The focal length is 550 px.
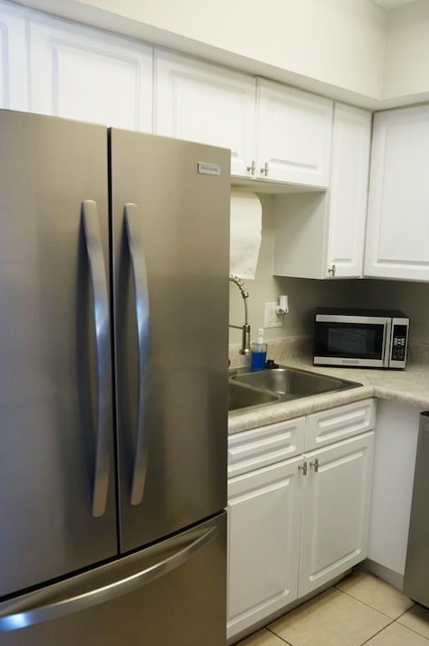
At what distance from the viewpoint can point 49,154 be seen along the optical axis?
1.20 metres

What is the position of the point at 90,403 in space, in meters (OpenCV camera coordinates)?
(-0.29, 0.19, 1.30)

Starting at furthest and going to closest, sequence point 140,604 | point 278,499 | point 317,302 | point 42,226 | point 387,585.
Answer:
point 317,302
point 387,585
point 278,499
point 140,604
point 42,226

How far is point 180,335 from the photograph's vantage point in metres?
1.47

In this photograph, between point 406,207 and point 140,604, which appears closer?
point 140,604

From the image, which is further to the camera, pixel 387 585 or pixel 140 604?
pixel 387 585

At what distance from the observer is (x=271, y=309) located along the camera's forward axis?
2782mm

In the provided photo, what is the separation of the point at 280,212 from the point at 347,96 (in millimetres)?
606

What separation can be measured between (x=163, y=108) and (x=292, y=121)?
656mm

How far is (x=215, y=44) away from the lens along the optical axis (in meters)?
1.80

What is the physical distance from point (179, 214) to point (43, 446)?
0.66 meters

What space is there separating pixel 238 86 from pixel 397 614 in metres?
2.20

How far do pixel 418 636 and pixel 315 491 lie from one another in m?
0.71

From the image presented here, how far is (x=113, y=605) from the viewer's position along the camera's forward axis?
138cm

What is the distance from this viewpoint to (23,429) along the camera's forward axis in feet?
3.98

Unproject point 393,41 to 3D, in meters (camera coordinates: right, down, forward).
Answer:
(0.76, -1.19, 2.37)

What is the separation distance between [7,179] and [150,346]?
498mm

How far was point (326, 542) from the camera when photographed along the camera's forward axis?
7.30 ft

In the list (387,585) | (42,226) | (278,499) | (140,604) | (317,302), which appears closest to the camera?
(42,226)

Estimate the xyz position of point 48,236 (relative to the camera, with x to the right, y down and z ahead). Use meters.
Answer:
(-0.36, -0.19, 1.21)

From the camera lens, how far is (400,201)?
2512 mm

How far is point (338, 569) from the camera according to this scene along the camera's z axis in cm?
232

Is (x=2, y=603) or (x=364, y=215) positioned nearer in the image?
(x=2, y=603)
